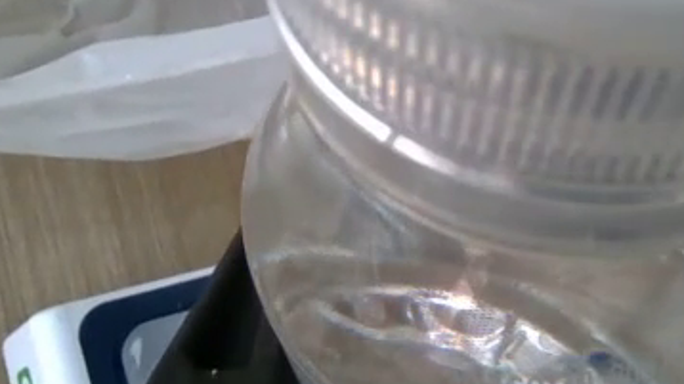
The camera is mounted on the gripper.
Which has more distance from the camera: pixel (x=262, y=381) or pixel (x=58, y=4)?
Pixel (x=58, y=4)
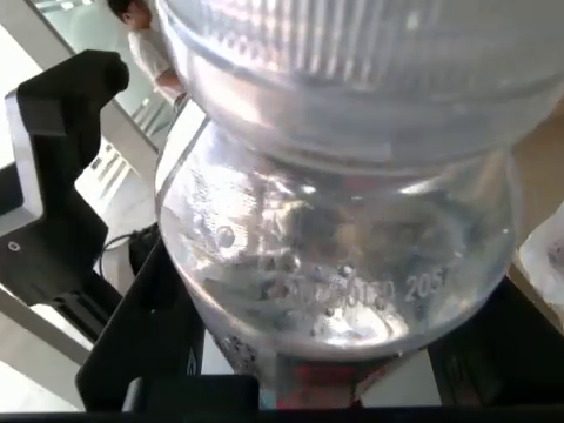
Which has more distance from the camera: pixel (x=73, y=276) or pixel (x=24, y=176)?
Pixel (x=73, y=276)
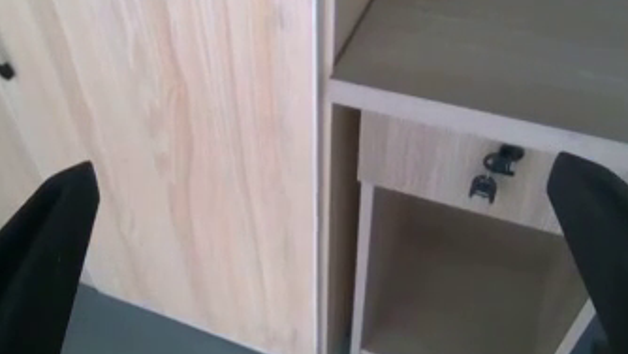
Which has more distance from the camera: pixel (x=298, y=153) or pixel (x=548, y=247)?
Pixel (x=548, y=247)
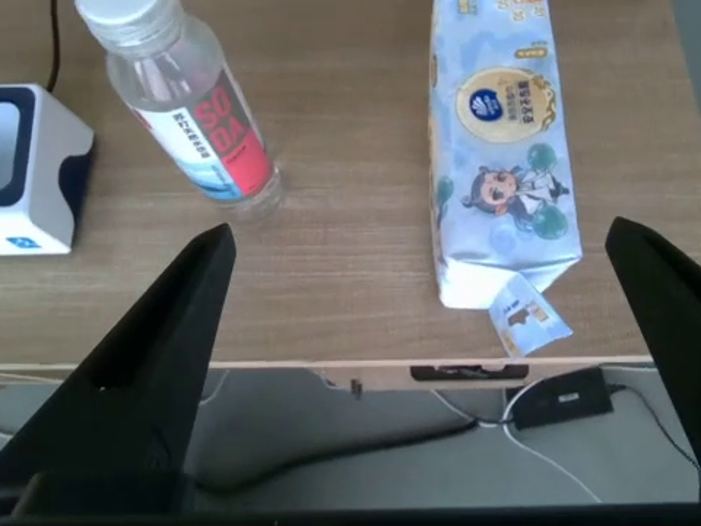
Which has more distance from the camera: the tissue pack at (x=500, y=161) or pixel (x=57, y=218)?
Pixel (x=57, y=218)
